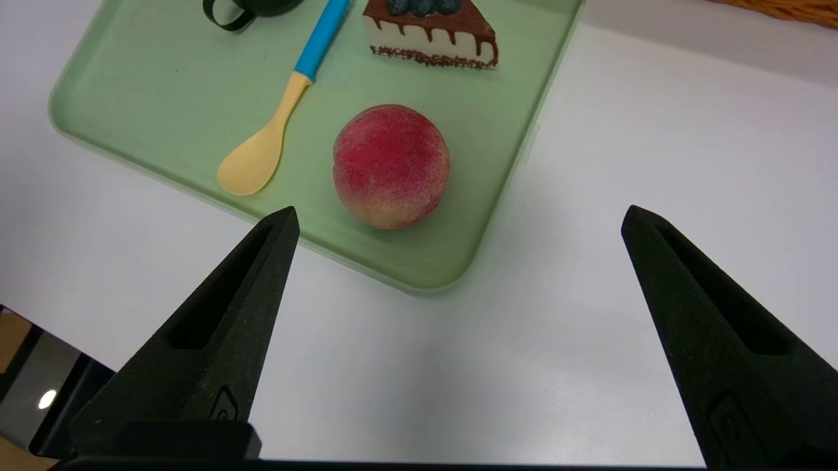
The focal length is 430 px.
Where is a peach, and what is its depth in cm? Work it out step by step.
Location: (391, 171)
Edge pixels: (391, 104), (391, 229)
Span in pixels = 229 - 104 = 125 px
Physical span ~ 7.3 cm
Distance = focal length * physical span / span in pixels = 430 * 7.3 / 125 = 25.1 cm
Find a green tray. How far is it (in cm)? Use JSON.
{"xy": [170, 87], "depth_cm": 34.8}
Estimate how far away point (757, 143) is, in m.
0.27
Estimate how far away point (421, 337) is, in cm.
28.0
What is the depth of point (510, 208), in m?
0.29
